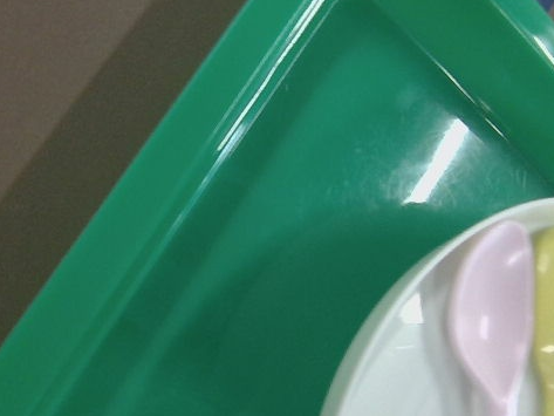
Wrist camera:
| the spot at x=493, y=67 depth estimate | 19.2 cm |
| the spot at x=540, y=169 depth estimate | 21.7 cm |
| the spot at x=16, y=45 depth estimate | 15.3 cm |
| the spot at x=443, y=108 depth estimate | 20.2 cm |
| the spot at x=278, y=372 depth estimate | 17.7 cm |
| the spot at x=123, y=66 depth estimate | 16.3 cm |
